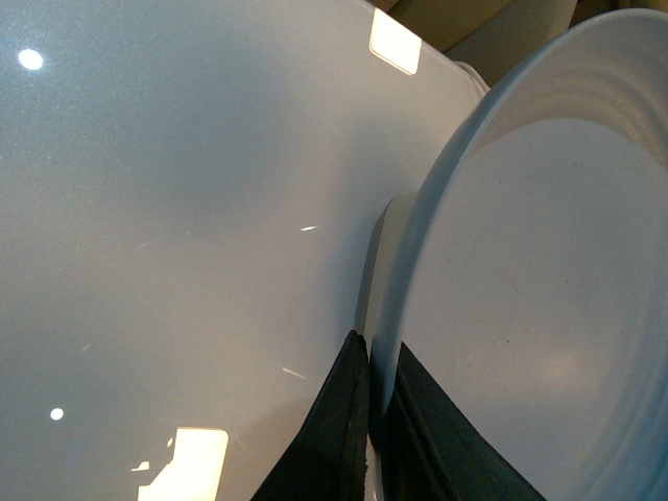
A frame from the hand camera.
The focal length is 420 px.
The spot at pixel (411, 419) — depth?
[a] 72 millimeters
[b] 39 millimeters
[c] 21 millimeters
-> [a]
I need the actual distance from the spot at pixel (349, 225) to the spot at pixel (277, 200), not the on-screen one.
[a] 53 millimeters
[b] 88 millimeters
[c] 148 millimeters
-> [b]
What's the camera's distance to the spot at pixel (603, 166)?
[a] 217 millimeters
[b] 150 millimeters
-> [b]
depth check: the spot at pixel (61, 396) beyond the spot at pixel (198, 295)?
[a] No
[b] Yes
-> [a]
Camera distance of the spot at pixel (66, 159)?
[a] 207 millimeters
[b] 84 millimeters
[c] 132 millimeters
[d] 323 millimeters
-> [d]
